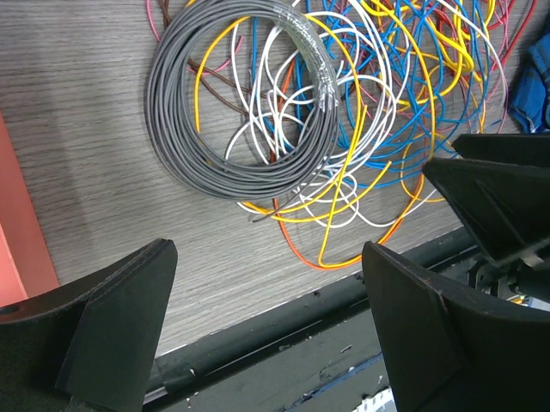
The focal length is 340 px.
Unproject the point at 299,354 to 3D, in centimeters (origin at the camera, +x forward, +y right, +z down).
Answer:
(28.4, 2.0, 12.4)

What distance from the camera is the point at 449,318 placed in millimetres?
76

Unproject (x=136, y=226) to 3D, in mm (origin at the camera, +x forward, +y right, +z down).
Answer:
(199, -83, 11)

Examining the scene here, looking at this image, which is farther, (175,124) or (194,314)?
(194,314)

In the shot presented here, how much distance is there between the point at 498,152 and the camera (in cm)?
25.8

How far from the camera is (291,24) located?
19.4 cm

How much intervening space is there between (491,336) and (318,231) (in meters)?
0.203

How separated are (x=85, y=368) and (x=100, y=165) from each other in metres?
0.132

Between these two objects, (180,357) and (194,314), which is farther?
(180,357)

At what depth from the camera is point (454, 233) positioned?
0.385 meters

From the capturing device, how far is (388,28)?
22.9 cm

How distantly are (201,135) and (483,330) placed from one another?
7.00 inches

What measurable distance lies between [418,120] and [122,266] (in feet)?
0.854

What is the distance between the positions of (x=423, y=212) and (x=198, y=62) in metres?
0.241

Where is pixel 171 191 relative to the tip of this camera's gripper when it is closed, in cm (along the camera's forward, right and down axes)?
(5.5, -6.0, -2.8)

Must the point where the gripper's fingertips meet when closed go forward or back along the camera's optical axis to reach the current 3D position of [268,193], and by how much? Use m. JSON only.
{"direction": "forward", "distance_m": 0.068}

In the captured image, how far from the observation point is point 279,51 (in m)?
0.215

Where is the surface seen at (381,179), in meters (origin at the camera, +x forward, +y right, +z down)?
(0.284, 0.089, -0.024)

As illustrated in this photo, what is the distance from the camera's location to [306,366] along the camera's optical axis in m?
0.291

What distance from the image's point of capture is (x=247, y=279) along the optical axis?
24.4 cm

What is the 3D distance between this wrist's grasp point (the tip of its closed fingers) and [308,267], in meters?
0.126

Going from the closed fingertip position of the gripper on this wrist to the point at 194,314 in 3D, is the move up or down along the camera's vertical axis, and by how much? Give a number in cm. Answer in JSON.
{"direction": "down", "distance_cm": 5.5}

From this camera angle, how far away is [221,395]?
0.255m

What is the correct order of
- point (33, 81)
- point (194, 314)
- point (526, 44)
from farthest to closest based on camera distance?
point (526, 44)
point (194, 314)
point (33, 81)

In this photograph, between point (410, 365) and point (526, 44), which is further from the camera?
point (526, 44)

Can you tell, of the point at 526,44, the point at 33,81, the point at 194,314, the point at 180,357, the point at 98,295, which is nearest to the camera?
the point at 98,295

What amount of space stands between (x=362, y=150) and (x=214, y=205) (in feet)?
0.369
